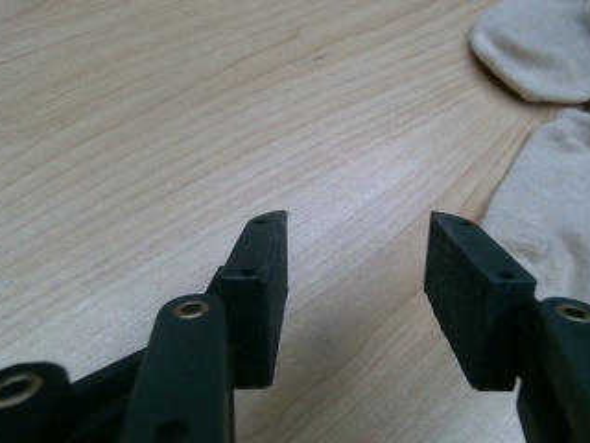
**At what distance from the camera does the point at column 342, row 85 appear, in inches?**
7.6 inches

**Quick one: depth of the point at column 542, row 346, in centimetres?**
6.2 centimetres

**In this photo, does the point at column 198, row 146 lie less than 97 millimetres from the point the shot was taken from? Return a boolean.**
false

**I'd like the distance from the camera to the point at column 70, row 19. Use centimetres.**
20.8 centimetres

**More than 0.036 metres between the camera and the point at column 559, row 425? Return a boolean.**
true

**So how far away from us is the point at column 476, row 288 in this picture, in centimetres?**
7.4 centimetres

